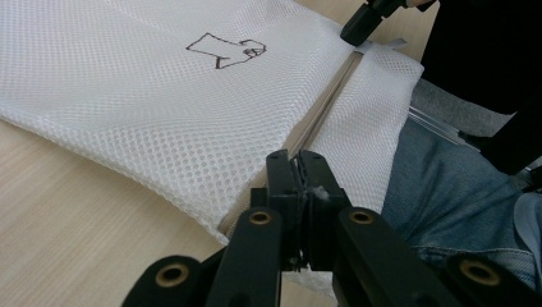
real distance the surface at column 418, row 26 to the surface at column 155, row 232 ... 410 mm
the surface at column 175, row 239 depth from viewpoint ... 172 mm
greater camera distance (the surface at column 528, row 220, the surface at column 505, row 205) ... The surface at column 505, row 205
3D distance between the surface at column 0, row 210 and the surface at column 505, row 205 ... 438 mm
